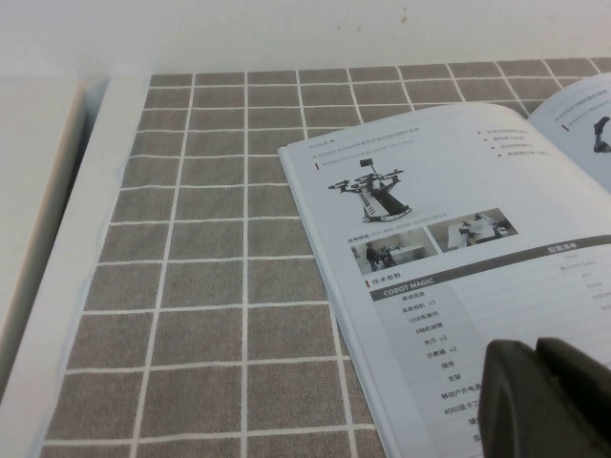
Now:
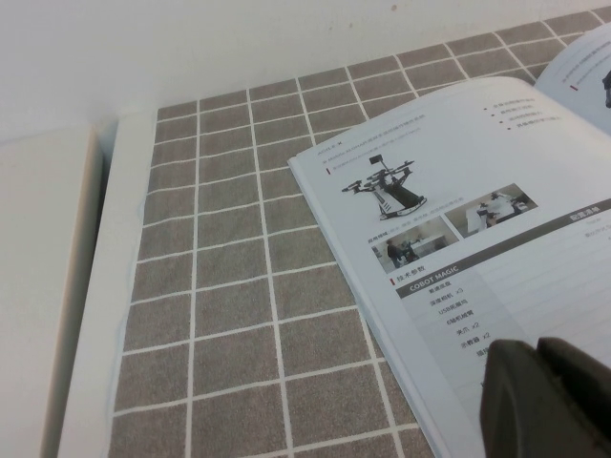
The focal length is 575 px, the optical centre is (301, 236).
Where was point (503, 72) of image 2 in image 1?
[499, 102]
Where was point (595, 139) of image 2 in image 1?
[579, 179]
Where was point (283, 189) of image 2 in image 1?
[269, 176]
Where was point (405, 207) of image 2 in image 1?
[389, 213]
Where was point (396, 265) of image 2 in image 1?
[373, 268]
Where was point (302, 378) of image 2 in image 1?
[264, 364]
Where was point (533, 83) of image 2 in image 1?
[526, 117]
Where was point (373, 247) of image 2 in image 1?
[352, 247]
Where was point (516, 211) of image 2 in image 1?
[497, 235]
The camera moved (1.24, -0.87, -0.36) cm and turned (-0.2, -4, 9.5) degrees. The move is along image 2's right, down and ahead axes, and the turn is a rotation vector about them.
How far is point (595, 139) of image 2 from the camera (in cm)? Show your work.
Match in image 1: (579, 179)
Lens distortion: small
Without the rotation = (579, 179) rotated by (0.2, 4, -9.5) degrees = (616, 125)
Shift in x = 616 - 595 = 21 px
Pixels from centre = 616 - 301 = 315 px
Depth = (focal length * move right - pixels from centre * move ahead) / shift = (575 * 1.24 - 315 * (-0.36)) / 21 = (713 - (-113.4)) / 21 = 826.4 / 21 = 39.4 cm
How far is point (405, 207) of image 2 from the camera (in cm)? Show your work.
Match in image 1: (389, 213)
Lens distortion: small
Without the rotation = (389, 213) rotated by (0.2, 4, -9.5) degrees = (425, 193)
Shift in x = 425 - 405 = 20 px
Pixels from centre = 425 - 301 = 124 px
Depth = (focal length * move right - pixels from centre * move ahead) / shift = (575 * 1.24 - 124 * (-0.36)) / 20 = (713 - (-44.64)) / 20 = 757.64 / 20 = 37.9 cm
